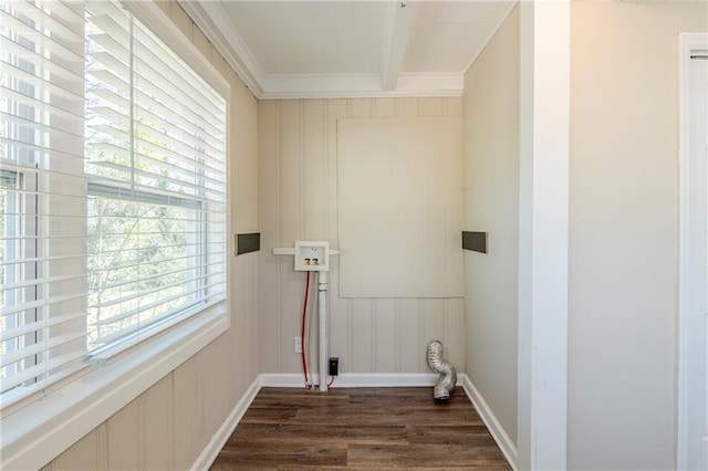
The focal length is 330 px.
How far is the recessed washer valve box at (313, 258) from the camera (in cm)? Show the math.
Opposite edges: (294, 256), (329, 256)
Actual span ≈ 26.2 cm
Span in pixels = 329 − 294 = 35 px
Depth = focal length × actual span / span in pixels = 330 × 26.2 / 35 = 247.0 cm
